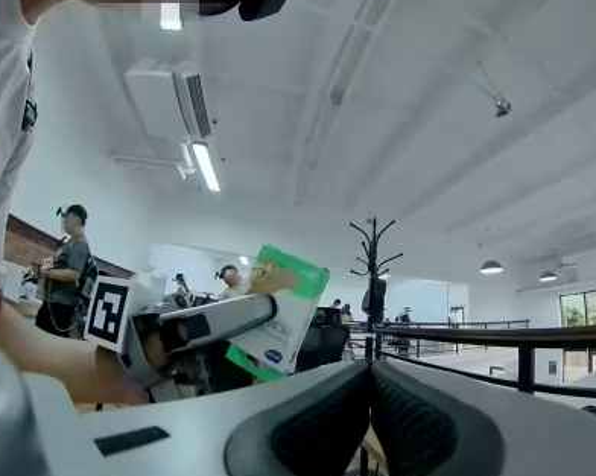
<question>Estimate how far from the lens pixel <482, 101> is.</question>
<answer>Seen from the camera, pixel <482, 101> lies at a depth of 239 cm.</answer>
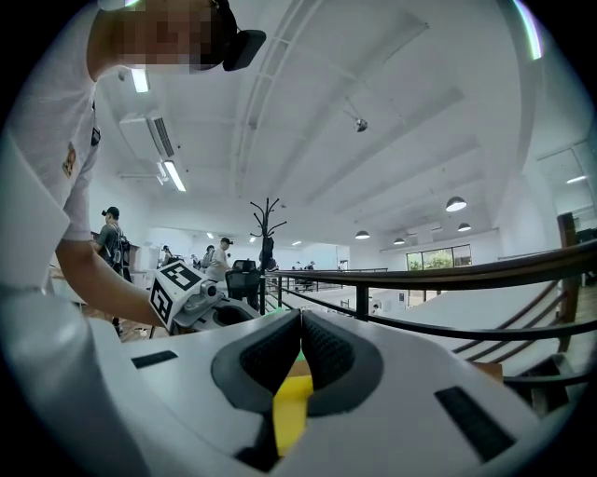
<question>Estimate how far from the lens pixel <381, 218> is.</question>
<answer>Seen from the camera, pixel <381, 218> lies at a depth of 695 cm.</answer>
